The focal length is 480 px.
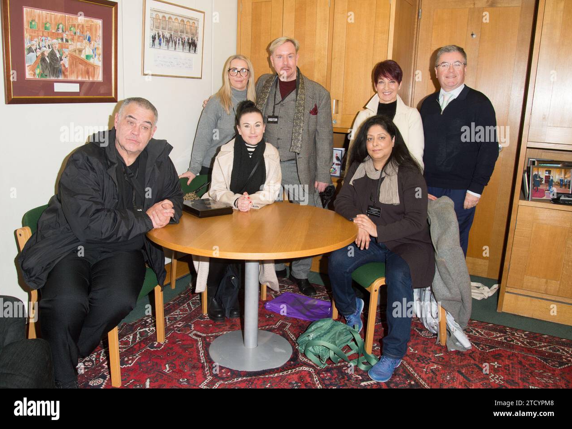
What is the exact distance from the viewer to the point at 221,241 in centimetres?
214

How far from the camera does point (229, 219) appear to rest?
2.50 m

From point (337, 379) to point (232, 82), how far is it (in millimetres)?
2127

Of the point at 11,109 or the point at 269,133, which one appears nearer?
the point at 11,109

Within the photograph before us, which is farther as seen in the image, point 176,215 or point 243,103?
point 243,103

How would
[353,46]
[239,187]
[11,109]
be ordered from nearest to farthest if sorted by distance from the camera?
[11,109] < [239,187] < [353,46]

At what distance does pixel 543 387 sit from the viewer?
247 cm

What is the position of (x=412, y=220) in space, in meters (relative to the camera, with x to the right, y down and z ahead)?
(0.70, 0.03, 2.61)

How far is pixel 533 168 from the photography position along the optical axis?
10.8 ft

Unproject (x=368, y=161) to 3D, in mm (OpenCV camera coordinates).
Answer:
(490, -316, 2832)

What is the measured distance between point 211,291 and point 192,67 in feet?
5.64

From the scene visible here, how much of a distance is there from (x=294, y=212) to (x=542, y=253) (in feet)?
5.83

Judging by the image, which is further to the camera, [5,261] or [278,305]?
[278,305]

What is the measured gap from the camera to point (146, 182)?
249 cm

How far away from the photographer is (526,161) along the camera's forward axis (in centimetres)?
355

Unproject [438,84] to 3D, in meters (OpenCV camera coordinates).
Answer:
(1.25, -1.07, 3.92)

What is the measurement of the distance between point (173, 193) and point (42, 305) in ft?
2.89

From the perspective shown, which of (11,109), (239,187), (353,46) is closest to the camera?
(11,109)

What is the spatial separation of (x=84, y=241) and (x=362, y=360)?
1556 millimetres

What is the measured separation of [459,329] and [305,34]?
2.46m

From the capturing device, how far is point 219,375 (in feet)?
8.06

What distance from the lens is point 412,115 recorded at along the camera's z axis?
3146 millimetres

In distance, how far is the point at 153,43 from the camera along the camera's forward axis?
10.4 ft
